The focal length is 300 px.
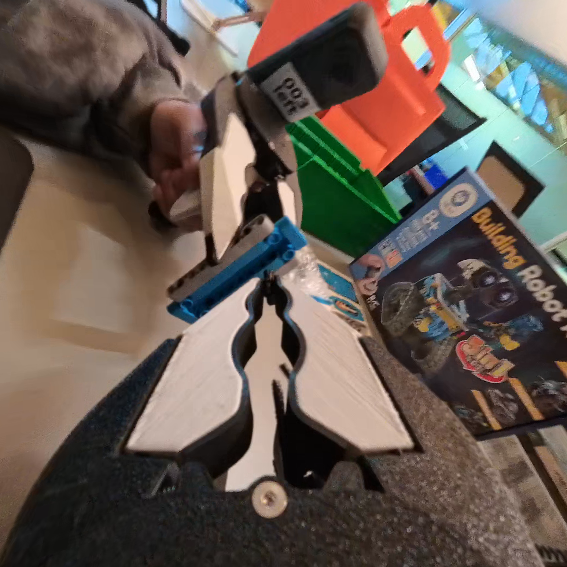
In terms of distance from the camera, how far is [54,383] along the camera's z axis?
15.3cm

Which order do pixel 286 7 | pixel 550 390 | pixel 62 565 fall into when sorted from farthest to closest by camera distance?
pixel 286 7 > pixel 550 390 > pixel 62 565

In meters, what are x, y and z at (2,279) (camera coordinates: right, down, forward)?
(-0.164, -0.001, 0.167)

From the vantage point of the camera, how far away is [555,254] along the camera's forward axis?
3652 mm

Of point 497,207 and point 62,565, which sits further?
point 497,207

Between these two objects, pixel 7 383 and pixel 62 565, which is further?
pixel 7 383

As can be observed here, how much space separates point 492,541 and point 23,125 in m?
0.344

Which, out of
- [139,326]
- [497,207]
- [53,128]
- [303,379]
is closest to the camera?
[303,379]

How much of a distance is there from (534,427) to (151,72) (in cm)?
50.7

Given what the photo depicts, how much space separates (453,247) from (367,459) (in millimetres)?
432

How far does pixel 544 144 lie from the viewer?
3918 millimetres

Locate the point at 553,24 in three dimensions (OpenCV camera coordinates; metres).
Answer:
(3.177, -3.010, 3.928)

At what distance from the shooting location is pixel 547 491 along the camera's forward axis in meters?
2.637

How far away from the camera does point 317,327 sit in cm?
9.9

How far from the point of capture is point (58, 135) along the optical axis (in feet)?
0.801

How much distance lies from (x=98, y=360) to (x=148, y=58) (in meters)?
0.240

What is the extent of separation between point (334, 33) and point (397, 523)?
23.9cm

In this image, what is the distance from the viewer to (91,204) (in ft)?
0.798

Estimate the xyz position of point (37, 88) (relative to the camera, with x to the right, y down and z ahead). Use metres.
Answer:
(-0.172, -0.134, 0.214)

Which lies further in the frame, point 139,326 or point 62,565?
point 139,326

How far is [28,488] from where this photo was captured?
12.3cm

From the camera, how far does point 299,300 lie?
0.115 meters

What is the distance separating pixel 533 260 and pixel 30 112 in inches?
19.71
